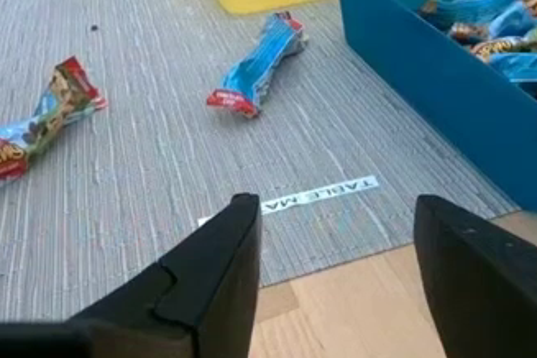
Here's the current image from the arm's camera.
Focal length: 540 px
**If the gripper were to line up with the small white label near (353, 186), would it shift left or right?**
To bring the tool in line with the small white label near (353, 186), nudge it right.

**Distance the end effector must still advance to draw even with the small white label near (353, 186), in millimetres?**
The small white label near (353, 186) lies ahead of the gripper tips, along the gripper axis, by 168 mm.

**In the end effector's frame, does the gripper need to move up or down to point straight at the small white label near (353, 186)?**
In gripper coordinates, the vertical direction toward the small white label near (353, 186) is down.

